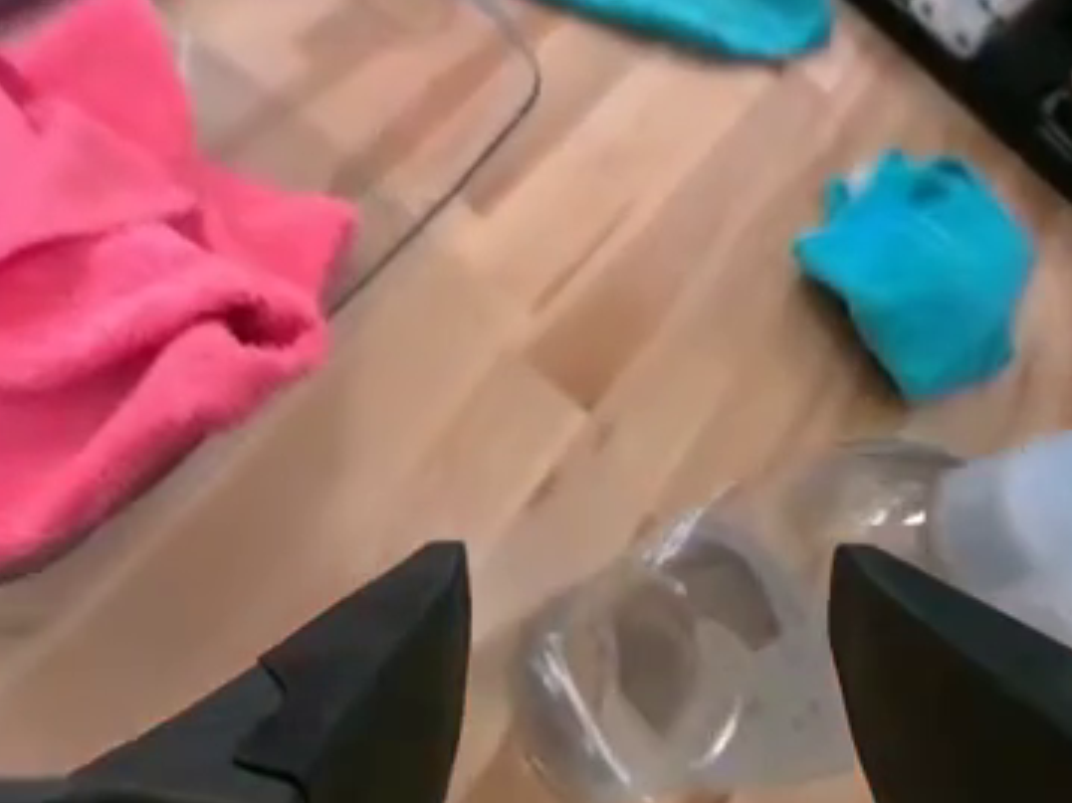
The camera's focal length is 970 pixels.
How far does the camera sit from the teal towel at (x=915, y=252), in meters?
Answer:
Its depth is about 0.476 meters.
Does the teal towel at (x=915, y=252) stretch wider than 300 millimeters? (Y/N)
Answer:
N
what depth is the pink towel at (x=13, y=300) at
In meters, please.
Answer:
It's 0.266 meters away.
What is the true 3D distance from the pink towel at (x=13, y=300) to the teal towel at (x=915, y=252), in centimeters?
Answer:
Straight line: 38.9 centimeters.
